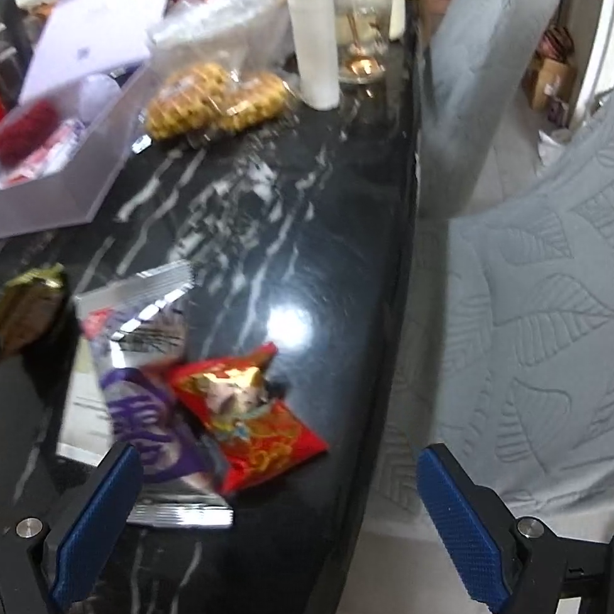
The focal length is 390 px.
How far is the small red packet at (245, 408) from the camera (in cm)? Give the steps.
Real size: about 5.7 cm
Edge pixels: (222, 358), (276, 475)
Size in pixels = sqrt((276 - 222)^2 + (475 - 358)^2) = 129 px
Distance from the camera = focal length * real size / size in pixels = 390 * 5.7 / 129 = 17.2 cm
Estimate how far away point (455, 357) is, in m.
0.43
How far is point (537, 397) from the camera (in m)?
0.30
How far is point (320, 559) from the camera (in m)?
0.16
